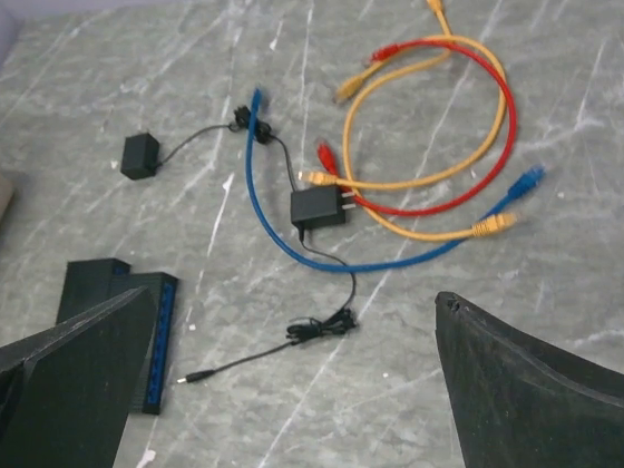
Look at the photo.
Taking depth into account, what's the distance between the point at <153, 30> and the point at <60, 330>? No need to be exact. roughly 69 centimeters
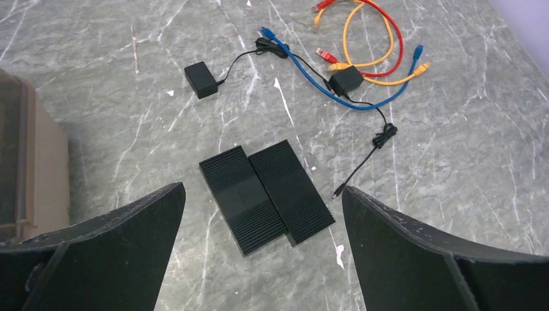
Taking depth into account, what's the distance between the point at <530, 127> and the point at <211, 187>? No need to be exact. roughly 63 centimeters
